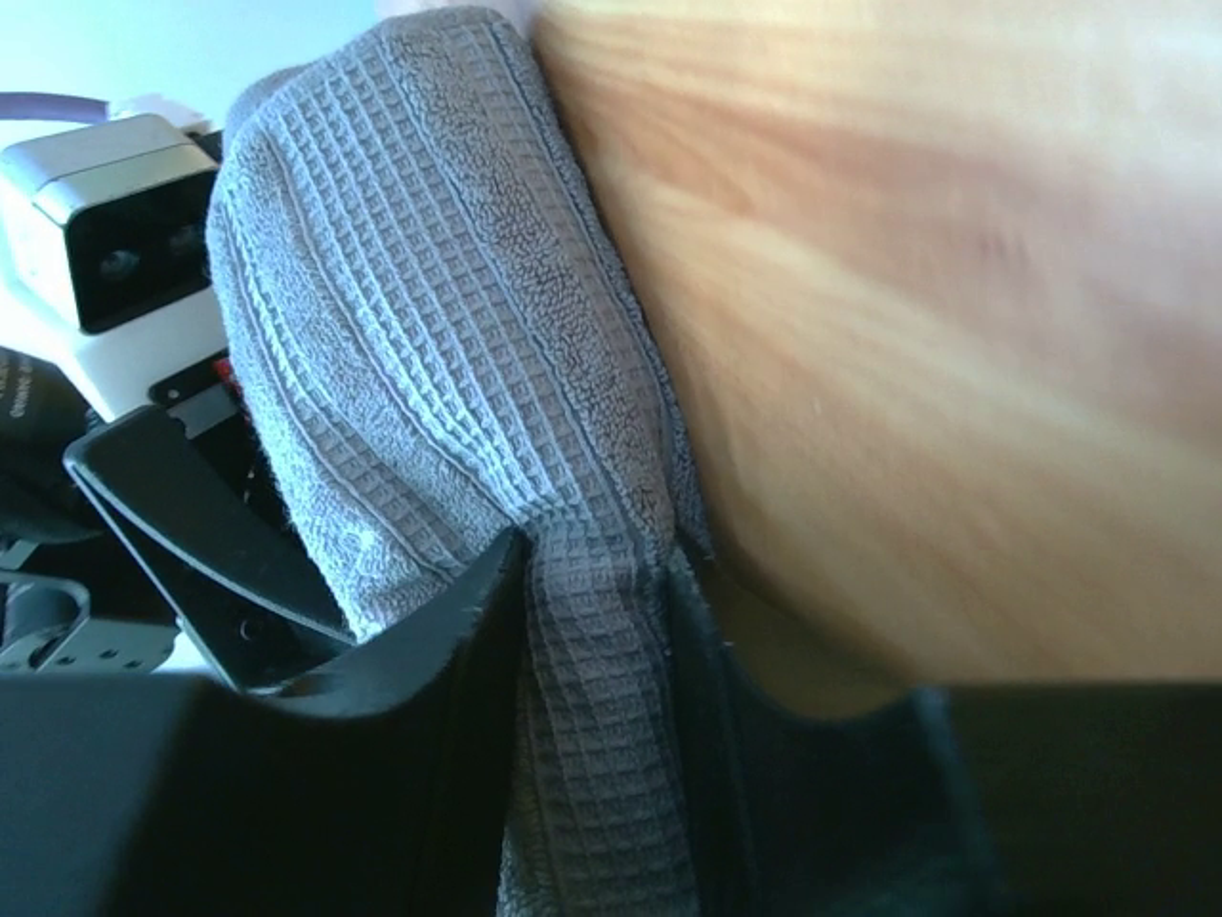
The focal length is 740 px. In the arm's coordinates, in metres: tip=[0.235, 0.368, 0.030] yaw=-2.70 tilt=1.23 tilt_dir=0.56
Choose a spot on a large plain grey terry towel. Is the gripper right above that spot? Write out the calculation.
Large plain grey terry towel: pixel (447, 363)
Going straight down, the gripper lands at: (597, 556)
Error right in the image ≈ -0.029 m
Error up in the image ≈ 0.035 m
Image right, in the arm's axes = (cos(yaw), sin(yaw)) = (cos(-2.70), sin(-2.70)) = (-0.904, -0.427)
Image up, in the arm's axes = (-sin(yaw), cos(yaw)) = (0.427, -0.904)
Move = error right × image right + error up × image up = -0.029 × (-0.904, -0.427) + 0.035 × (0.427, -0.904) = (0.041, -0.019) m
Goal = tip + move = (0.235, 0.368) + (0.041, -0.019) = (0.276, 0.349) m
Distance to move = √(0.041² + (-0.019)²) = 0.045 m
Lined up (within 0.02 m)? 0.045 ≥ 0.02, so no
